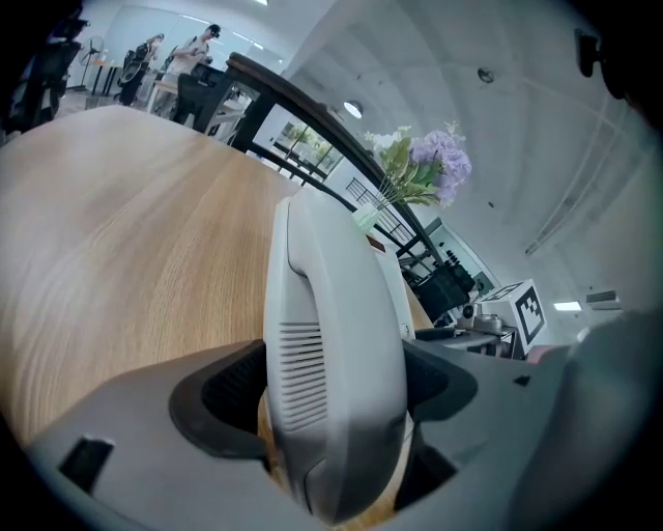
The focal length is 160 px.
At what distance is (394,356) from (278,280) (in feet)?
0.268

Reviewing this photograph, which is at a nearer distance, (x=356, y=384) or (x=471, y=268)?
(x=356, y=384)

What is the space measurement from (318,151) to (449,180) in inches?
267.20

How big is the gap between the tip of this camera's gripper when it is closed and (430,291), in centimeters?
200.9

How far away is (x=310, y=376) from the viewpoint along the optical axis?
0.276ft

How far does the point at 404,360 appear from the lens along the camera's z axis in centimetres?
8.1

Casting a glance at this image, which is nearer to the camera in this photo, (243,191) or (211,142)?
(243,191)

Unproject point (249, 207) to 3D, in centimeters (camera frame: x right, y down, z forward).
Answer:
(-13.6, -9.7, 23.8)

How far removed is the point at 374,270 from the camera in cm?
9.4

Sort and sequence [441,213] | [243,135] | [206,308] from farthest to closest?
[441,213] → [243,135] → [206,308]

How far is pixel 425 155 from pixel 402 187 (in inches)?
2.72

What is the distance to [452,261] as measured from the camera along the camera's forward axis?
5346 millimetres

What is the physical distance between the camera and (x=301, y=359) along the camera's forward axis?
86mm

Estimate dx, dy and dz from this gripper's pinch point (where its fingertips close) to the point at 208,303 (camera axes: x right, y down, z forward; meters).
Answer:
(-0.112, -0.021, 0.003)

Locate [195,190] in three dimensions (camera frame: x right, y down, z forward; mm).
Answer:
(-197, -110, 173)

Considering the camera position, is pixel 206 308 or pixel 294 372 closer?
pixel 294 372

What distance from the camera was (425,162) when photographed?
0.209m

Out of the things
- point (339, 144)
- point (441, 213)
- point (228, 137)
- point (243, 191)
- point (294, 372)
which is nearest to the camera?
point (294, 372)

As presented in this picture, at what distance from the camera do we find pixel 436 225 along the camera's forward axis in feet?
17.758

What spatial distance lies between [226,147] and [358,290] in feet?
1.764

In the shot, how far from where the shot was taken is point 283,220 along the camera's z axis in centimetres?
10.6

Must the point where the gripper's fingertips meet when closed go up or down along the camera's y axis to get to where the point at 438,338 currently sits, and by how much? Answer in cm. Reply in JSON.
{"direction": "down", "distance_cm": 4.2}

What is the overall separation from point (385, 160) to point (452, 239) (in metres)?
7.035

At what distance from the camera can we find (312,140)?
16.545 ft

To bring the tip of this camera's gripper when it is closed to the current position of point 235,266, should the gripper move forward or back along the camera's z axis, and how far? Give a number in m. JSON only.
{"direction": "forward", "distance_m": 0.045}

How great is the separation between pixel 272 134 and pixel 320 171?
229.9 centimetres

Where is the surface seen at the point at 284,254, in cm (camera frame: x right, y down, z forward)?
(-3.0, -0.7, 10.0)
